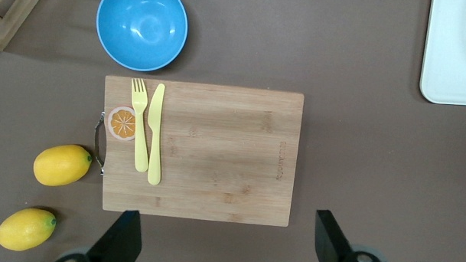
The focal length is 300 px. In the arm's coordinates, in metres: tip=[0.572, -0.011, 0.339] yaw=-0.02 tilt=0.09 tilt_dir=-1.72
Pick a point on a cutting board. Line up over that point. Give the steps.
Cutting board: at (230, 141)
Where the gripper would land: (243, 107)
Offset right in the picture ≈ -0.023 m
Offset up in the picture ≈ -0.056 m
Picture right, in the arm's axes = (cos(yaw), sin(yaw)) = (cos(-0.02), sin(-0.02)) = (1.000, -0.020)
Picture up, in the arm's axes = (-sin(yaw), cos(yaw)) = (0.020, 1.000)
Move = offset right × picture right + offset up × picture up = -0.023 × (1.000, -0.020) + (-0.056) × (0.020, 1.000) = (-0.024, -0.056) m
Target = tip + move = (0.572, -0.011) + (-0.024, -0.056) = (0.548, -0.067) m
Length of the move = √((-0.024)² + (-0.056)²) = 0.061 m
Lined up to begin with (within 0.02 m)? 0.061 ≥ 0.02, so no
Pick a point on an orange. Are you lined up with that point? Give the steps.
Orange: at (121, 124)
Where the gripper would land: (243, 107)
Offset right in the picture ≈ -0.203 m
Offset up in the picture ≈ -0.023 m
Picture right, in the arm's axes = (cos(yaw), sin(yaw)) = (cos(-0.02), sin(-0.02)) = (1.000, -0.020)
Picture up, in the arm's axes = (-sin(yaw), cos(yaw)) = (0.020, 1.000)
Move = offset right × picture right + offset up × picture up = -0.203 × (1.000, -0.020) + (-0.023) × (0.020, 1.000) = (-0.203, -0.019) m
Target = tip + move = (0.572, -0.011) + (-0.203, -0.019) = (0.369, -0.030) m
Length of the move = √((-0.203)² + (-0.019)²) = 0.204 m
Lined up (within 0.02 m)? 0.204 ≥ 0.02, so no
